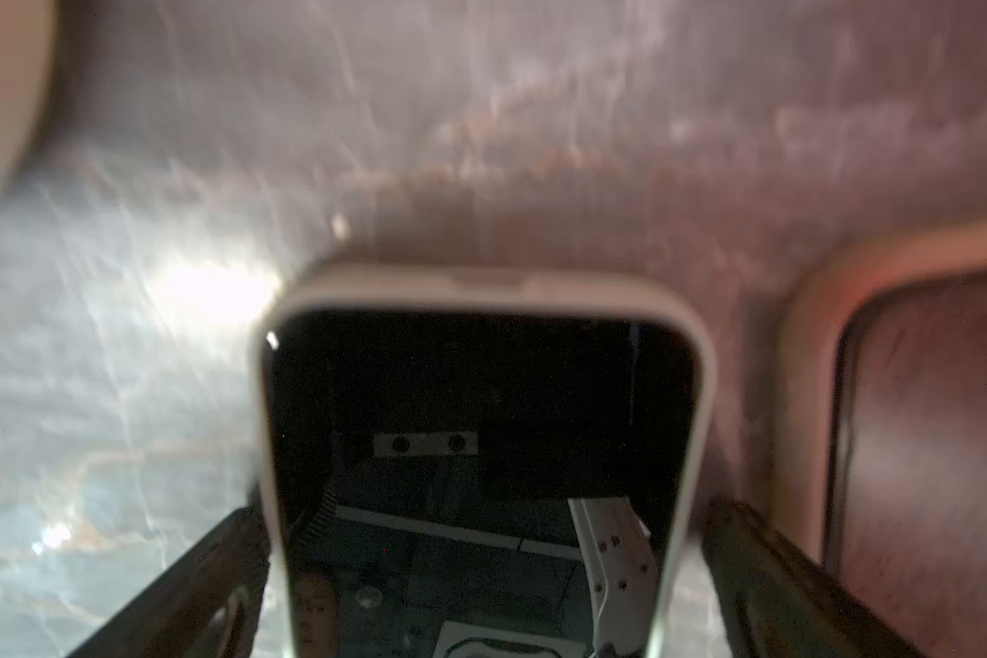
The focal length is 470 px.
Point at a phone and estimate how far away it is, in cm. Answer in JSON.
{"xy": [487, 407], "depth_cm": 8.2}
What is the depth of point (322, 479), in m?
0.09
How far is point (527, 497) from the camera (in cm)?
8.6
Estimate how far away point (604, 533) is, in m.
0.09
